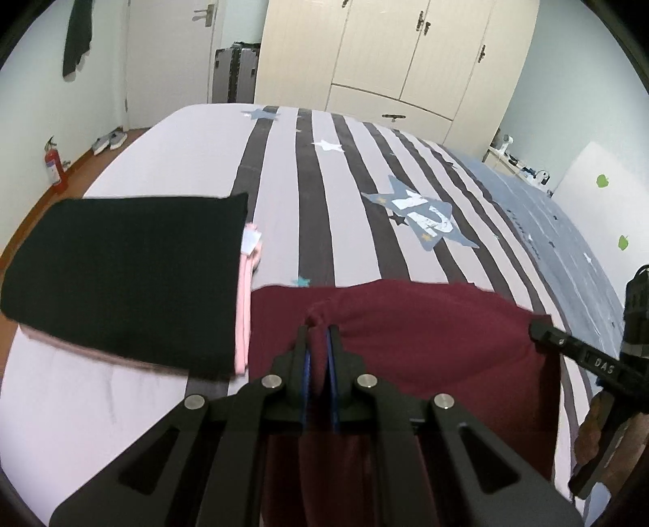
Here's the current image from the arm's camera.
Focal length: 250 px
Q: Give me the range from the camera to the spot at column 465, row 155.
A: Roughly 0.757 m
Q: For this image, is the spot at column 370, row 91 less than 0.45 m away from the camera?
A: No
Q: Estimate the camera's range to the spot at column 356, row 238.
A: Roughly 0.312 m
